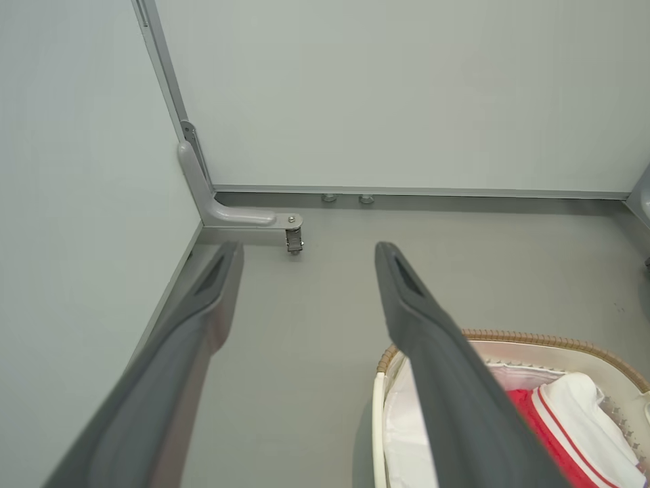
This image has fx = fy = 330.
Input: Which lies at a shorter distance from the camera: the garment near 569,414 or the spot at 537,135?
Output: the garment near 569,414
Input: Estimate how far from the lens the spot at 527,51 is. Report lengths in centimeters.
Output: 55.2 cm
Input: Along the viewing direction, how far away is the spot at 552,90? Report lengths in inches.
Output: 23.4 in
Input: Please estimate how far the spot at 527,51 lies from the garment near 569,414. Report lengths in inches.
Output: 21.2 in
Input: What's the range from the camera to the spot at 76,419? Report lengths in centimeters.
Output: 35.5 cm
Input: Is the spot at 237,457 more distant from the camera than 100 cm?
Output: nope
